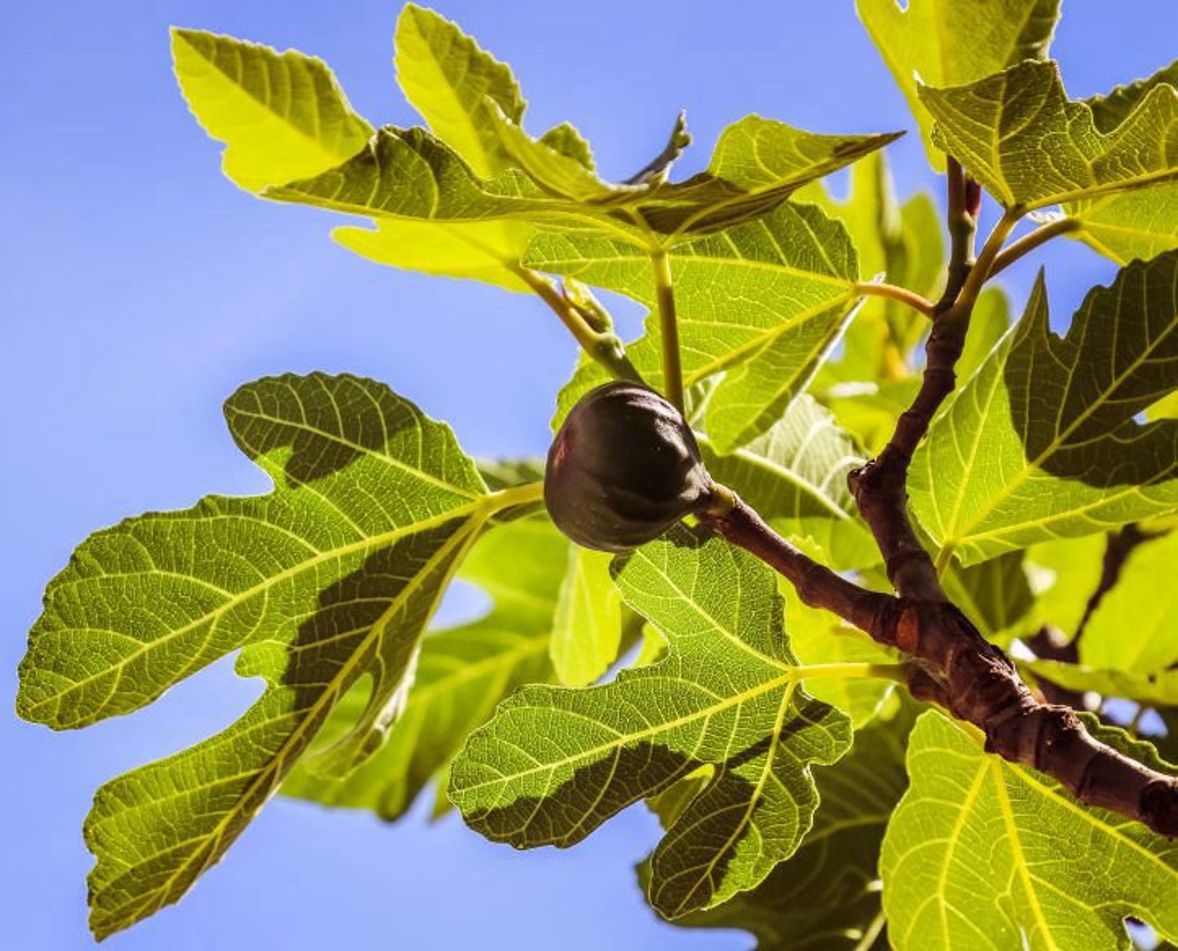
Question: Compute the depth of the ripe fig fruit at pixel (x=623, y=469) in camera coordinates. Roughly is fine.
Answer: 50 centimetres, roughly.

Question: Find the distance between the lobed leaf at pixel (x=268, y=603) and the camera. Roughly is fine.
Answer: Somewhere near 56 centimetres.

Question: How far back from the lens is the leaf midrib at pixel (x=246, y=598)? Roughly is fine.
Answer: Depth: 56 centimetres.

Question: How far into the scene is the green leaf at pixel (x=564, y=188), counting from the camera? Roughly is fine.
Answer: Its depth is about 50 centimetres.

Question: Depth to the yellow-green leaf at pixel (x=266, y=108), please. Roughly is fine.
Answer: 59 centimetres.

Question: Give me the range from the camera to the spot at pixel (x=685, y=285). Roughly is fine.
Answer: I'd say 60 centimetres.

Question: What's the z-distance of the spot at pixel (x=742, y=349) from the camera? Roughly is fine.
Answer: Estimated at 61 centimetres.

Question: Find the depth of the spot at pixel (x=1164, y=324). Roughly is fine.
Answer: Looks like 53 centimetres.

